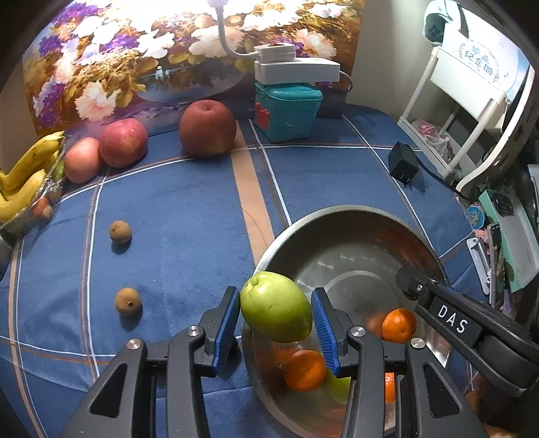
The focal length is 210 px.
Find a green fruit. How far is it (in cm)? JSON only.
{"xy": [276, 308], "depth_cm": 10.2}
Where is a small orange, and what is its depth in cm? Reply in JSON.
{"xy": [399, 326], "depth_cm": 15.2}
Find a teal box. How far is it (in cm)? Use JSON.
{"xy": [285, 108], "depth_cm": 23.1}
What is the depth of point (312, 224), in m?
0.187
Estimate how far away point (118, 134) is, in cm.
19.1
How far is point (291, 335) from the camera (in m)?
0.106
